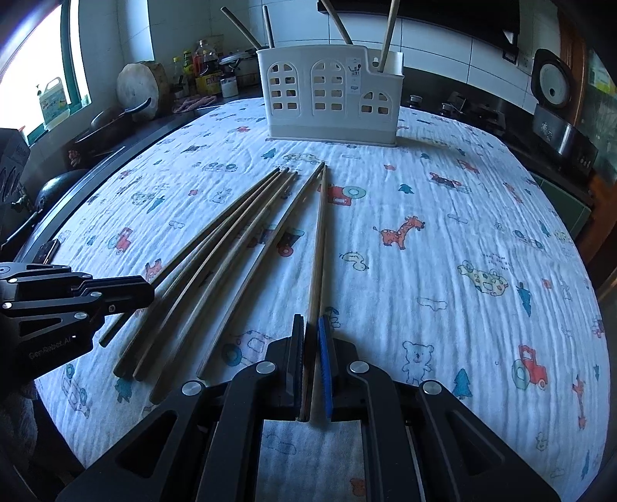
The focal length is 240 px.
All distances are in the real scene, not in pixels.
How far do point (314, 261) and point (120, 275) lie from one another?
173 mm

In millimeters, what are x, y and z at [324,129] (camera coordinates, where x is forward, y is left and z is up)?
(290, -24, 184)

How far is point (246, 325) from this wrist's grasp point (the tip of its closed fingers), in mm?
38

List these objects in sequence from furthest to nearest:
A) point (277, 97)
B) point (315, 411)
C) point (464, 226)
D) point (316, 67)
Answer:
1. point (277, 97)
2. point (316, 67)
3. point (464, 226)
4. point (315, 411)

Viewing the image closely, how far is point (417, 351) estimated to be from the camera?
0.390 feet

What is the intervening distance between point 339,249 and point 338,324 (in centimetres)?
5.8

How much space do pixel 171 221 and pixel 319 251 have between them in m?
0.154

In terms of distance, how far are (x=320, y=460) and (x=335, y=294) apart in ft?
0.320

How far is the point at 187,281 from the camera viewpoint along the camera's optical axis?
15.8cm

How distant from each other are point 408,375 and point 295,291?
8.5 cm

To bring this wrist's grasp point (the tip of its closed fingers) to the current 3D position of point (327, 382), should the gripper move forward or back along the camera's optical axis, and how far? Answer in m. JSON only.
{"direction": "back", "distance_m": 0.055}

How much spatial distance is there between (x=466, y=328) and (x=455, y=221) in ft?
0.353

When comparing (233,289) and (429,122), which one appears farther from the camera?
(429,122)

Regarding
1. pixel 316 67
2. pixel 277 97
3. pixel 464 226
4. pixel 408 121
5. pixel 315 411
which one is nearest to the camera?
pixel 315 411

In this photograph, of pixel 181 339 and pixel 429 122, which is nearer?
pixel 181 339

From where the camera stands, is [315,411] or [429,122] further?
[429,122]

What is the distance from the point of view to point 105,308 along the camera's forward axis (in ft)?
0.328

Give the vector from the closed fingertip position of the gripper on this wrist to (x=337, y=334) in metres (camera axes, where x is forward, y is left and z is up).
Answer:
(0.001, -0.016, -0.004)

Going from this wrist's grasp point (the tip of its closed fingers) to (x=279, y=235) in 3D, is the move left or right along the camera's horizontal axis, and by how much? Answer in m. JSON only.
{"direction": "left", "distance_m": 0.022}

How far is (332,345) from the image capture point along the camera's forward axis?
93 mm

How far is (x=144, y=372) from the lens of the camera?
0.111 metres

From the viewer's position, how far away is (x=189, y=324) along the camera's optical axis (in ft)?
0.433

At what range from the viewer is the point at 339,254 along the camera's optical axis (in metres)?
0.167

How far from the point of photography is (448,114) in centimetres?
54.8

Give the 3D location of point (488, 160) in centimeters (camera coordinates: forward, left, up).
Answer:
(29.5, -31.5, 17.9)

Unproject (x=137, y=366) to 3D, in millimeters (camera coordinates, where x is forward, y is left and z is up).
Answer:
(109, 105, -64)

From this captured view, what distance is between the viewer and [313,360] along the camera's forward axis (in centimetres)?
11.5
